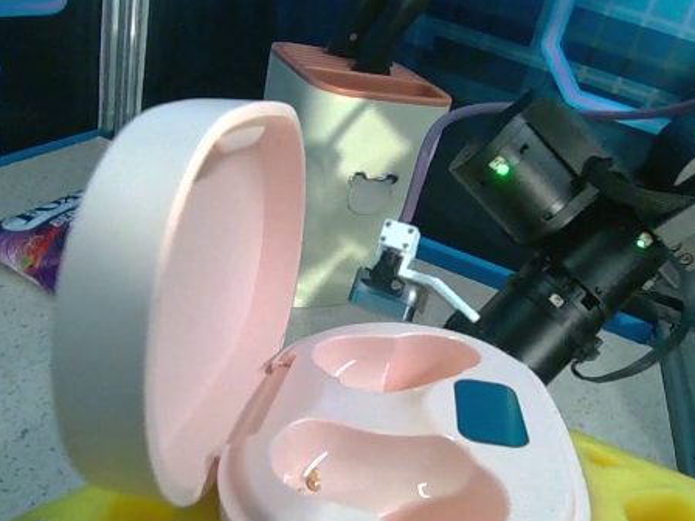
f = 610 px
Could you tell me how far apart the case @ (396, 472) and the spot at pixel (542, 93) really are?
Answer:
276 mm
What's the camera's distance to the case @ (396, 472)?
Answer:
65 mm
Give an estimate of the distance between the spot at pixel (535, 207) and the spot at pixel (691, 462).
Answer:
307 mm
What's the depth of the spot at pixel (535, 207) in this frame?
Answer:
309 mm
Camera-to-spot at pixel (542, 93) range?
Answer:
301 mm
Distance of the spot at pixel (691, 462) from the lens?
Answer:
468 mm
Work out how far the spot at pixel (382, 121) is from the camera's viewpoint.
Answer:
465 mm
